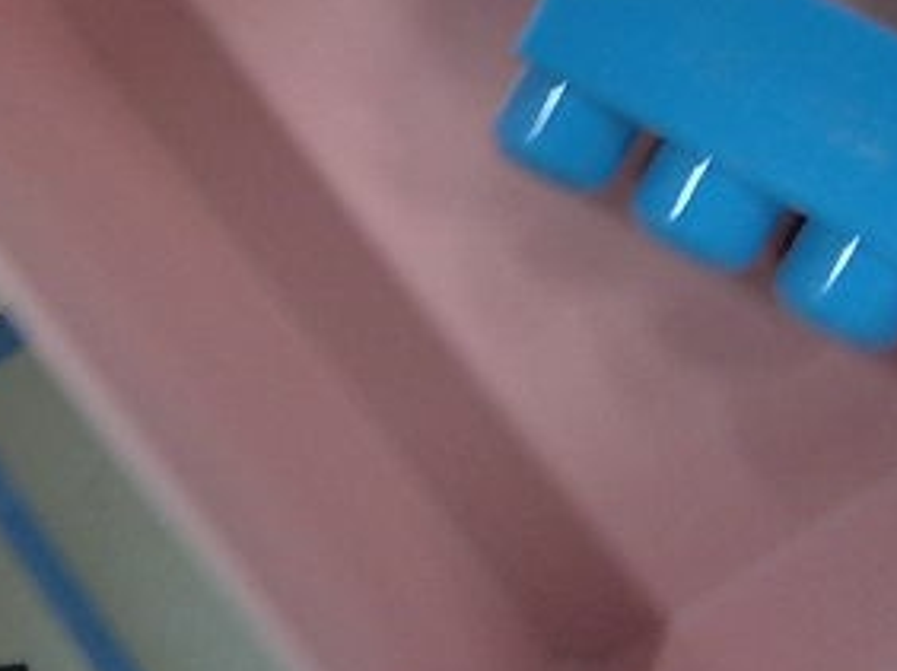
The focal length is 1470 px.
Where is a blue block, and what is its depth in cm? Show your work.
Pixel: (784, 103)
Endpoints: (701, 256), (834, 3)
Size in pixels = √((834 − 701)² + (256 − 3)²) = 286 px
True size ≈ 5.5 cm
Depth = focal length × true size / size in pixels = 1470 × 5.5 / 286 = 28.3 cm
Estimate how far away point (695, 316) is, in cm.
31.8
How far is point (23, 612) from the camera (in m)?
0.345
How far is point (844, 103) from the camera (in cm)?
28.1
